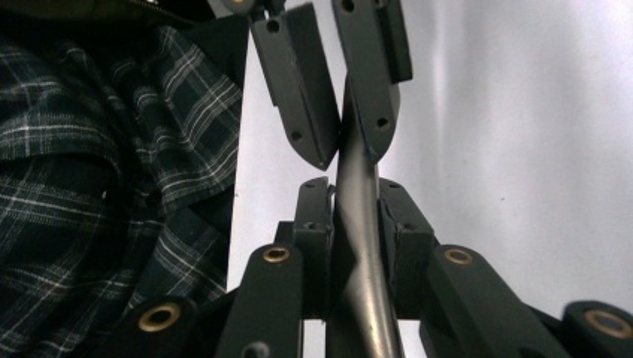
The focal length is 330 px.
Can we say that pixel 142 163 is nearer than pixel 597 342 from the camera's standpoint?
No

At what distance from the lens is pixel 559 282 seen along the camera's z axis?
125 mm

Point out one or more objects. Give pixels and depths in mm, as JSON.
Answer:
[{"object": "plaid sleeve", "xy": [90, 149], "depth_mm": 227}]

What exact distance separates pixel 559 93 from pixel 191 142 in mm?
264

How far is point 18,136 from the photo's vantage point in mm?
217

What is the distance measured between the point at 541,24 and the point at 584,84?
35 mm

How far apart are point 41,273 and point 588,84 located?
0.340 m

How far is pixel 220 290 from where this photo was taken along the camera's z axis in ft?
0.942

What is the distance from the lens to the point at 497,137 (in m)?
0.144

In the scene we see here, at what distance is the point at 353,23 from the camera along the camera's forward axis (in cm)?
7.1

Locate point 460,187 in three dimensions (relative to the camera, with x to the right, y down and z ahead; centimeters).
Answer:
(6.4, 0.4, 14.3)

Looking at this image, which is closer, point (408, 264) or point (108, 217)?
point (408, 264)

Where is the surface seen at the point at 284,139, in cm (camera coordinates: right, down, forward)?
(-1.7, -2.1, 17.5)

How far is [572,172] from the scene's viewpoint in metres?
0.132

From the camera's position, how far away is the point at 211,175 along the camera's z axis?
0.286 meters

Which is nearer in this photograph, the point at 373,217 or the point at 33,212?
the point at 373,217

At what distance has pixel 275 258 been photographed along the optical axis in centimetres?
6.3

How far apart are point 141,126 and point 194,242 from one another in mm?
114
